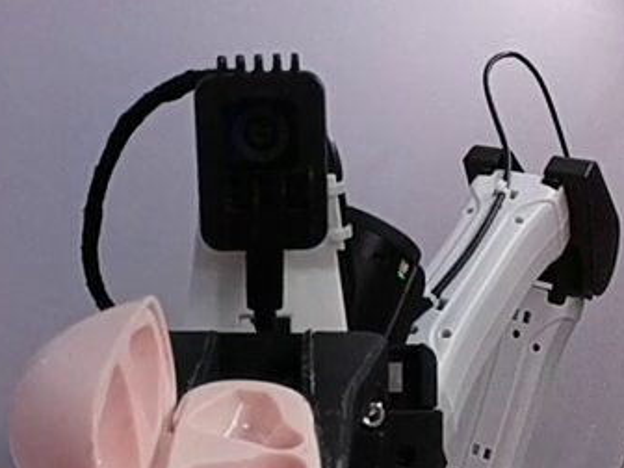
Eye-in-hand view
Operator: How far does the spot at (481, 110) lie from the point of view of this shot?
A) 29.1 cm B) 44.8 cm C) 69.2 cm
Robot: C)
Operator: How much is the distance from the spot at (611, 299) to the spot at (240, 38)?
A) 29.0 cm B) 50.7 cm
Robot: B)
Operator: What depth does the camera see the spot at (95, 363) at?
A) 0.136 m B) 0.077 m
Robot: B)
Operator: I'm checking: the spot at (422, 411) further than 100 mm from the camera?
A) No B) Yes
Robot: B)
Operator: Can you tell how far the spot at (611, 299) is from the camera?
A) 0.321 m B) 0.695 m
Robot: B)
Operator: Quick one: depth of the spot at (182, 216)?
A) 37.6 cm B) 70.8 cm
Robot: B)
